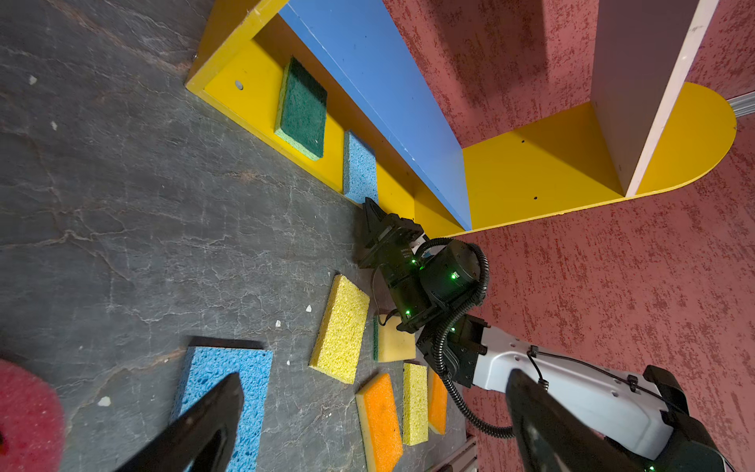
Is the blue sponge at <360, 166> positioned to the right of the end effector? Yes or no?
no

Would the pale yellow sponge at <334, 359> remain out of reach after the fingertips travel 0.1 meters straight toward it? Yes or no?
yes

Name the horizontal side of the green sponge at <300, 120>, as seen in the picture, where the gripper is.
right

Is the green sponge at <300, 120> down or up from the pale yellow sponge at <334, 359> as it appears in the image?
up

